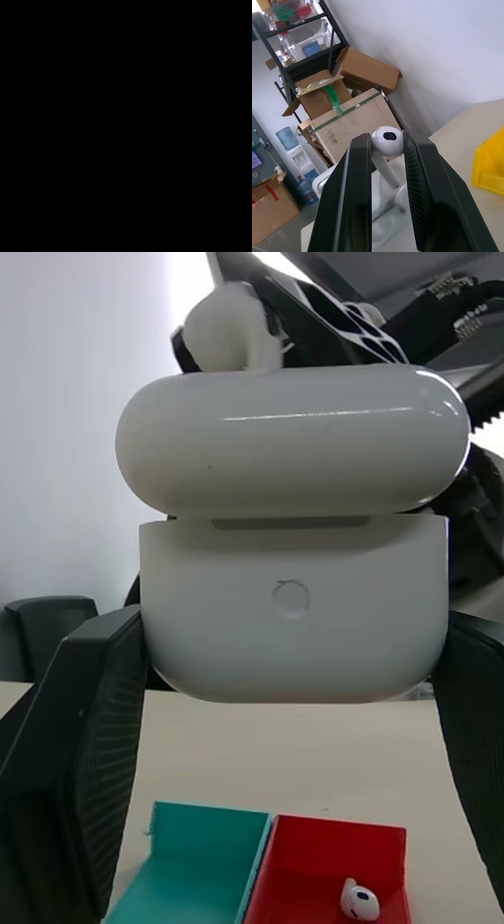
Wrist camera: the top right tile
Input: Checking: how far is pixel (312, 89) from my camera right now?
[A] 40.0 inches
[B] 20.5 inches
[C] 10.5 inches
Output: [A]
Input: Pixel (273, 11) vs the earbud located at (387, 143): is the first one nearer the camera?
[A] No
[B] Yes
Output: [A]
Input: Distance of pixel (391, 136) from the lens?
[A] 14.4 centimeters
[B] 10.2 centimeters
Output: [B]
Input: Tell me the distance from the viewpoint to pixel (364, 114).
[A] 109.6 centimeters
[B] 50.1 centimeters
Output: [A]
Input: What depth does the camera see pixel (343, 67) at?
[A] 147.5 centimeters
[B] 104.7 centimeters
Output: [B]
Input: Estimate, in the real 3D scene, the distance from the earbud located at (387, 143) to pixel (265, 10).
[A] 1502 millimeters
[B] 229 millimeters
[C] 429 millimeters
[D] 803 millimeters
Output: [A]
